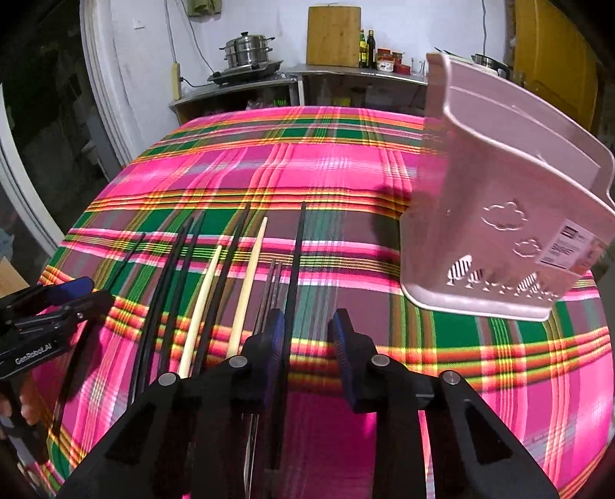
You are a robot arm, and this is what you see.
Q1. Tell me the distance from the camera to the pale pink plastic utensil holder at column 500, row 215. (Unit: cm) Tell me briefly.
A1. 8 centimeters, roughly.

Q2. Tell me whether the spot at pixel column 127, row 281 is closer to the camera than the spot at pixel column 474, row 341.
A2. no

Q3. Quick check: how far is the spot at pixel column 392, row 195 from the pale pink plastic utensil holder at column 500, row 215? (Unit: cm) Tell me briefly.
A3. Close to 14 centimeters.

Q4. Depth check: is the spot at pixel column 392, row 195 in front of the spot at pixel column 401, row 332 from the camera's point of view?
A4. no

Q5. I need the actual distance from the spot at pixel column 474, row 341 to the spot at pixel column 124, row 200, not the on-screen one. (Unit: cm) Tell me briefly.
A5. About 42 centimeters.

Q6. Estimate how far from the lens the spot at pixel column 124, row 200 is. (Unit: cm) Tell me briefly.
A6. Roughly 26 centimeters.

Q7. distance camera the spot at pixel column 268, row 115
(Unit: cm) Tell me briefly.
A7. It's about 41 centimeters away.

